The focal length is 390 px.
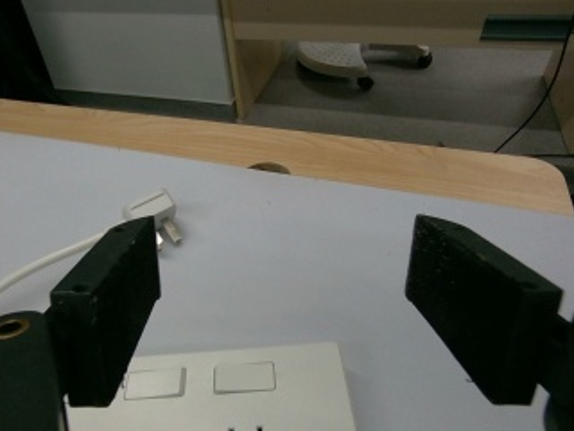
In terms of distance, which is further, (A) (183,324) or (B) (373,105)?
(B) (373,105)

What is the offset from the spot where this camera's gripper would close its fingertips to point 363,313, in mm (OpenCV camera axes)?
(47, 53, 129)

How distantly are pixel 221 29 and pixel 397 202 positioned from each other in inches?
50.04

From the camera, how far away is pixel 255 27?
4.419ft

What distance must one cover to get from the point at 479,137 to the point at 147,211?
4.839 ft

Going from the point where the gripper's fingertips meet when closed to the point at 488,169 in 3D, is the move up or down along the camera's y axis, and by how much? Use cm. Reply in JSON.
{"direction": "up", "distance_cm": 4.8}

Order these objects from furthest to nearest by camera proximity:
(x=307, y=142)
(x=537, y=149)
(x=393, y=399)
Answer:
(x=537, y=149), (x=307, y=142), (x=393, y=399)

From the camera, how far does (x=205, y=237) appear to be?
0.290 m

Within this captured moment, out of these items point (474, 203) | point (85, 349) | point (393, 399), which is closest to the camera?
point (85, 349)

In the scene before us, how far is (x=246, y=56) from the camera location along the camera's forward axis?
153.3cm

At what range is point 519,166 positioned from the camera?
375 mm

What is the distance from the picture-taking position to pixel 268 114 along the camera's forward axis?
165.1 centimetres

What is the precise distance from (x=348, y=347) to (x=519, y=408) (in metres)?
0.085

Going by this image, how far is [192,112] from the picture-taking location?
5.265 ft

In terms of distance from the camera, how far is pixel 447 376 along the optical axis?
21.4 centimetres

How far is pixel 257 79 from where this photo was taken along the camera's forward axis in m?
1.695

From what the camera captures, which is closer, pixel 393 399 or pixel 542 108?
pixel 393 399

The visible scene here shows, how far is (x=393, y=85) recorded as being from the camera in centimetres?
178.3

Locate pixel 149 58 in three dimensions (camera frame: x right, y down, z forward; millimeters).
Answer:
(-536, -613, 1473)

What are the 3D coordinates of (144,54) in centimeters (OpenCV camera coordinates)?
(-55.6, -62.7, 146.9)

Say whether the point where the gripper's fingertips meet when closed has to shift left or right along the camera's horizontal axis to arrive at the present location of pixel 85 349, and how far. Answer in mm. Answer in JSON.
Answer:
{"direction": "left", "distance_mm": 34}

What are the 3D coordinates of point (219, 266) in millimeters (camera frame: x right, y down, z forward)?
(-47, 36, 271)

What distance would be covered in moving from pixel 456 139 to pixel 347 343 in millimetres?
1415

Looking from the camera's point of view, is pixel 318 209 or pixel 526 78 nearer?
pixel 318 209

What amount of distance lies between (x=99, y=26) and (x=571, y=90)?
1.753 meters

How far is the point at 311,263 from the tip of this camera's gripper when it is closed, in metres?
0.161

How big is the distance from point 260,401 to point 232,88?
147.0cm
